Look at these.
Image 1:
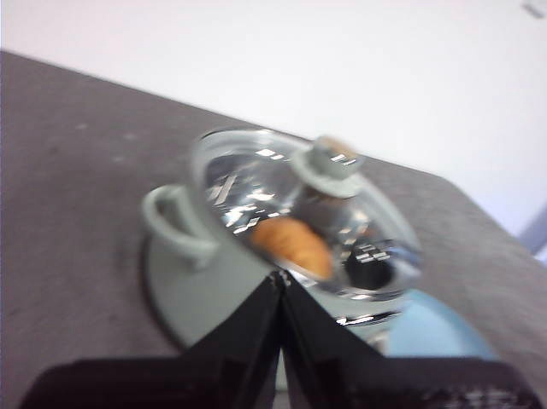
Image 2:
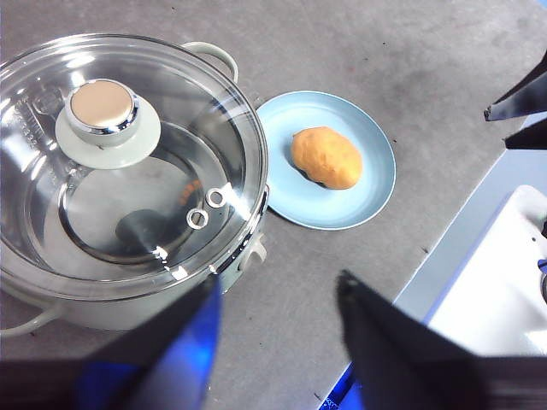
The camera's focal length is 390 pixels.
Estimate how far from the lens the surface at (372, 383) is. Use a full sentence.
In camera coordinates, the surface at (372, 383) has a depth of 9.8 centimeters.
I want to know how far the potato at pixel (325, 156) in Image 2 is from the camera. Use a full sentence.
From where the picture was taken, the potato at pixel (325, 156) in Image 2 is about 44.7 centimeters away.
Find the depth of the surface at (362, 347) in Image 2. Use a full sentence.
The surface at (362, 347) in Image 2 lies at roughly 10.4 centimeters from the camera.
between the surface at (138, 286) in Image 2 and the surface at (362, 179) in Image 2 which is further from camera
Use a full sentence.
Comparing the surface at (138, 286) in Image 2 with the surface at (362, 179) in Image 2, the object at greater depth is the surface at (362, 179) in Image 2.
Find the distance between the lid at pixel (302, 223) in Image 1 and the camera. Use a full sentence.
From where the picture was taken, the lid at pixel (302, 223) in Image 1 is about 38.2 centimeters away.
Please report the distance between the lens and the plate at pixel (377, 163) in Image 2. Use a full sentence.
Measured from the camera, the plate at pixel (377, 163) in Image 2 is 51.8 centimeters away.
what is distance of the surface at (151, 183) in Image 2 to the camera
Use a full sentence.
The surface at (151, 183) in Image 2 appears at a camera distance of 37.1 centimeters.
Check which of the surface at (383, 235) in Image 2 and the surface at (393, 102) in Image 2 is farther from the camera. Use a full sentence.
Between the surface at (383, 235) in Image 2 and the surface at (393, 102) in Image 2, the greater distance from the camera belongs to the surface at (393, 102) in Image 2.
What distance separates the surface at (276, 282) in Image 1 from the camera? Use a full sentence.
The surface at (276, 282) in Image 1 lies at roughly 11.8 centimeters from the camera.
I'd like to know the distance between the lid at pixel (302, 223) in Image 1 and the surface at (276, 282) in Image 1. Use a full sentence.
The lid at pixel (302, 223) in Image 1 and the surface at (276, 282) in Image 1 sit about 26.5 centimeters from each other.
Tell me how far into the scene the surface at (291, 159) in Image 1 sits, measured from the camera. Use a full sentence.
The camera depth at the surface at (291, 159) in Image 1 is 34.7 centimeters.
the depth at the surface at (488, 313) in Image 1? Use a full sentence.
From the look of it, the surface at (488, 313) in Image 1 is 63.3 centimeters from the camera.
